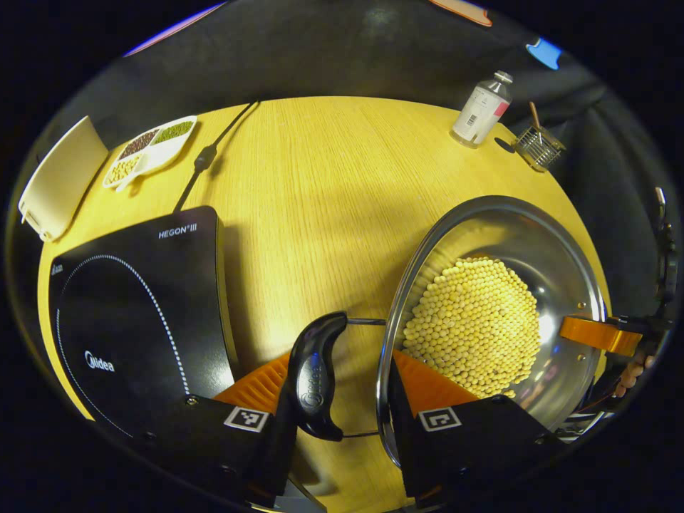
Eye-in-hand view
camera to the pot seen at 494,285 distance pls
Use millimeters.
177 mm.
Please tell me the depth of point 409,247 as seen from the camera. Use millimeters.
208 mm.
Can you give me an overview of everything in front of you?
A light wooden table holds a metal pan of pale yellow beans or similar round pieces, with a black Midea cooktop on the left. Further back are a white divided tray of colorful small pieces, a white container, a bottle with a label and a small metal basket. Orange gripper fingers reach in from the bottom, and another orange gripper part is at the right side of the pan.
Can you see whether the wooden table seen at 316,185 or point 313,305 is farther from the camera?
The wooden table seen at 316,185.
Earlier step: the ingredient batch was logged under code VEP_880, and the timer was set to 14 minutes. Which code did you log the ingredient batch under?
The ingredient batch was logged under code VEP_880.
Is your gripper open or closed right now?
Open, with fingers apart
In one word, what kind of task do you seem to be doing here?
Cooking
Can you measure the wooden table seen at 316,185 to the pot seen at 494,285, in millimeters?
211 mm.
